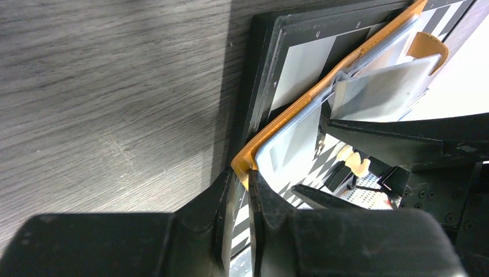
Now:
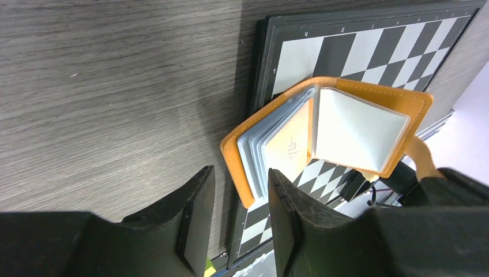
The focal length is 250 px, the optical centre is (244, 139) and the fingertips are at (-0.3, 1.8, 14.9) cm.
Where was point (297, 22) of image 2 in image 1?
[311, 20]
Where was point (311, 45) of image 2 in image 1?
[322, 45]
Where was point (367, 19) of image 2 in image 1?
[386, 10]
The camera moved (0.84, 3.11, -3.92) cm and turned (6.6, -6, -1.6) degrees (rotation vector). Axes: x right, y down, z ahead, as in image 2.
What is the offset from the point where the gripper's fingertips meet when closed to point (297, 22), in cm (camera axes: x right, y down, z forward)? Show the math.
Same point in image 1: (311, 20)
Lens distortion: small
With the camera's turn undone = (311, 20) rotated by (-6.6, 6, 1.6) degrees = (339, 52)
Parallax in x = 339 - 297 = 42 px
Pixels from centre = 339 - 244 = 95 px
Depth = (focal length × move right - pixels from centre × move ahead) / parallax = (250 × 0.84 - 95 × (-3.92)) / 42 = (210 - (-372.4)) / 42 = 582.4 / 42 = 13.9 cm
Right of the camera = (x - centre x) × depth / focal length = (297 - 244) × 13.9 / 250 = 2.9 cm
Down from the camera = (y - centre y) × depth / focal length = (22 - 139) × 13.9 / 250 = -6.5 cm
Offset = (right, down, depth) - fingertips = (2.9, -6.5, 13.9) - (-0.3, 1.8, 14.9) = (3.2, -8.3, -1.0) cm
Is that point where the fingertips would close? no
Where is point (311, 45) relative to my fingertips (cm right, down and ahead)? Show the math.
Same point in image 1: (322, 45)
Lens distortion: small
With the camera's turn undone = (322, 45) rotated by (-6.6, 6, 1.6) degrees = (351, 76)
Parallax in x = 351 - 311 = 40 px
Pixels from centre = 351 - 244 = 107 px
Depth = (focal length × move right - pixels from centre × move ahead) / parallax = (250 × 0.84 - 107 × (-3.92)) / 40 = (210 - (-419.44)) / 40 = 629.44 / 40 = 15.7 cm
Right of the camera = (x - centre x) × depth / focal length = (311 - 244) × 15.7 / 250 = 4.2 cm
Down from the camera = (y - centre y) × depth / focal length = (45 - 139) × 15.7 / 250 = -5.9 cm
Offset = (right, down, depth) - fingertips = (4.2, -5.9, 15.7) - (-0.3, 1.8, 14.9) = (4.5, -7.7, 0.8) cm
Is that point where the fingertips would close? no
